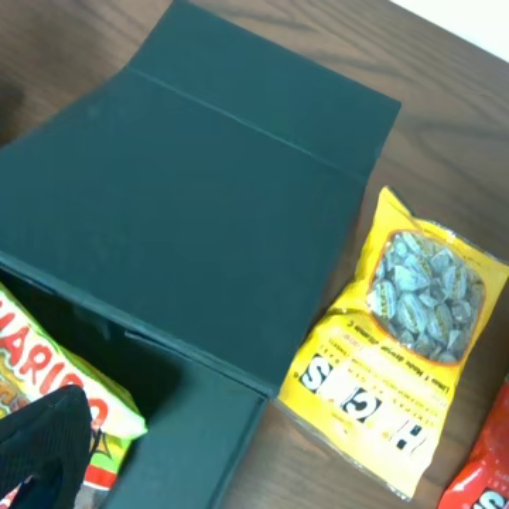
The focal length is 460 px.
Horizontal move in the image needed to bring the lid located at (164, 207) to the yellow sweet packet: right.
The vertical direction in the picture that takes the lid to the yellow sweet packet is down.
